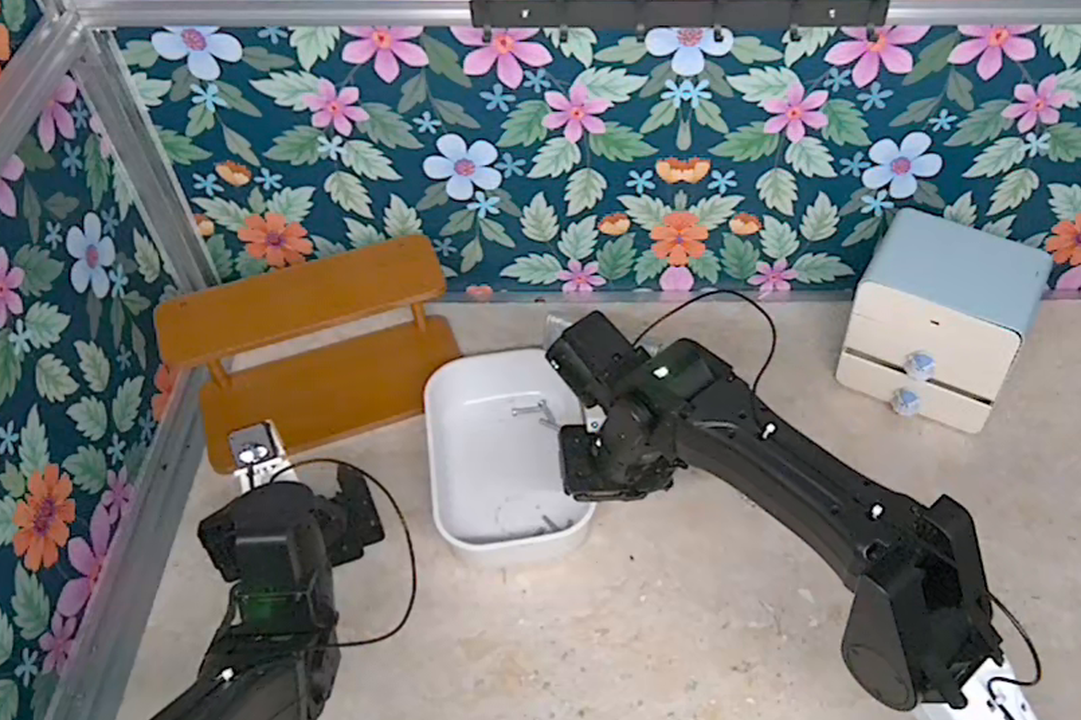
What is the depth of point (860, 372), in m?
1.09
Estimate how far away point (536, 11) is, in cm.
93.3
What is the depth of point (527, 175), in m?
1.13
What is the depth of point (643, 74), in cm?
103.5
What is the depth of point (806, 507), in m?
0.66
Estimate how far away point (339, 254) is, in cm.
120.5
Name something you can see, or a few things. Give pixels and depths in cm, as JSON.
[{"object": "orange wooden two-tier shelf", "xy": [326, 347], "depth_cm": 117.5}]
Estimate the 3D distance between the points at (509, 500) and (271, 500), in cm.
35.1
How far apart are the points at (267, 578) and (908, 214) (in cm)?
76.1
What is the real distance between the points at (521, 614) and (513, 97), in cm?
53.9
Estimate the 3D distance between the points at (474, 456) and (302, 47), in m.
0.46
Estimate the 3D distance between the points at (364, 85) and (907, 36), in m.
0.56
